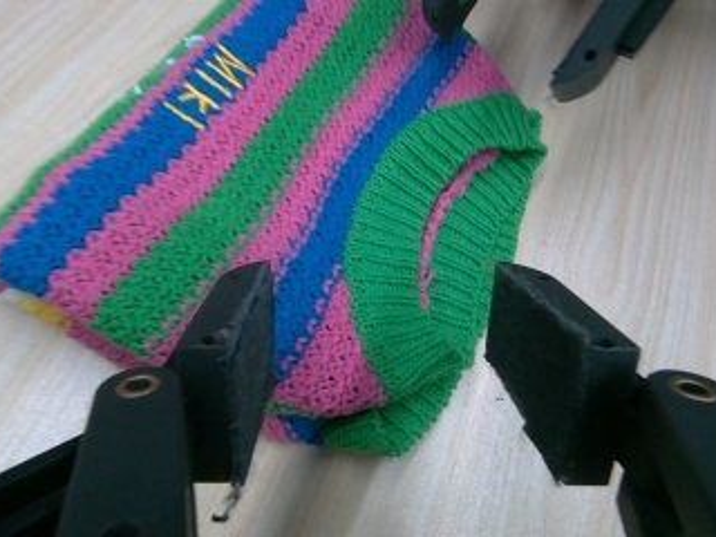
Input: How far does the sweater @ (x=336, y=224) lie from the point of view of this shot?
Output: roughly 14.5 cm
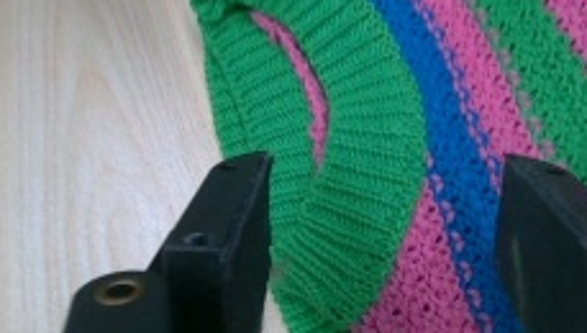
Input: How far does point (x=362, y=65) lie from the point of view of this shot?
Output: roughly 14.5 cm
